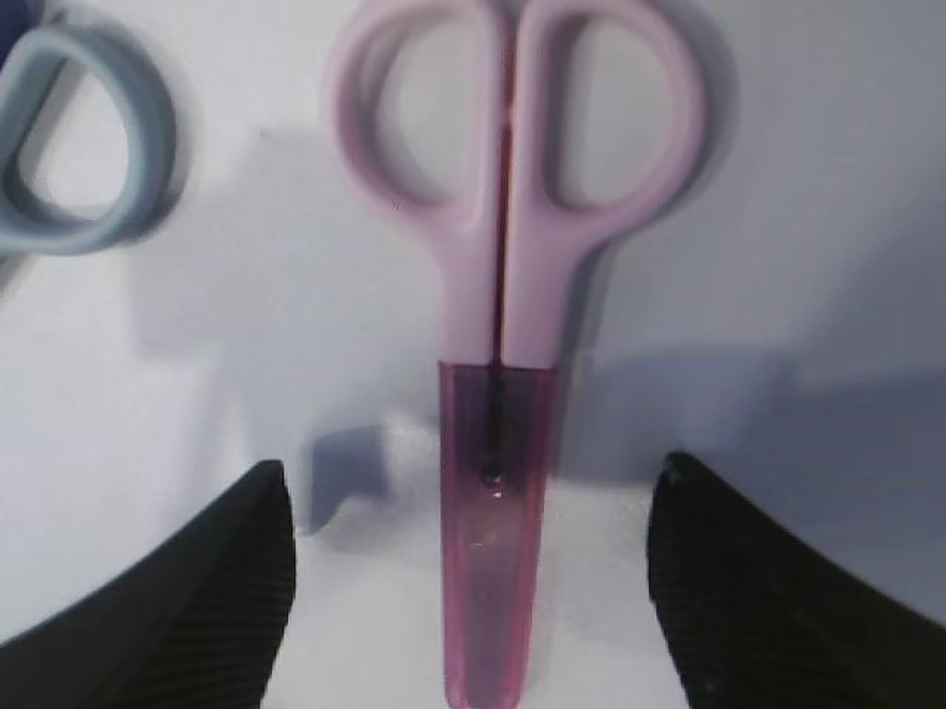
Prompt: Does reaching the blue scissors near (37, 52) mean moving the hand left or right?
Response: Left

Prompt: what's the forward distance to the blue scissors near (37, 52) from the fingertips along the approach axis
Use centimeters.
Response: 1.4 centimeters

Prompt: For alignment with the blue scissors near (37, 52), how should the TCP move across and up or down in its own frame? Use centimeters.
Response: 6.1 centimeters left and 6.6 centimeters up

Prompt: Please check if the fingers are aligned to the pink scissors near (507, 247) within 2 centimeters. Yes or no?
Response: No

